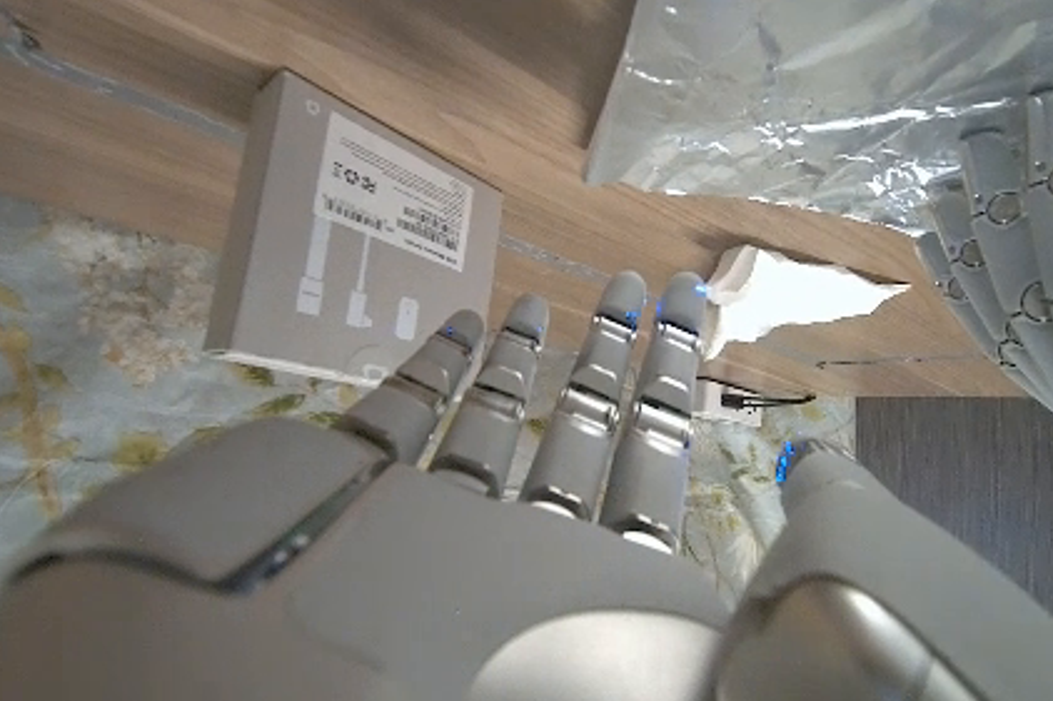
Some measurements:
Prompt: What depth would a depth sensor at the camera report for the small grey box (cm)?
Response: 22.8 cm.

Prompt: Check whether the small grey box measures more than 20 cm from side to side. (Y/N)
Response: N.

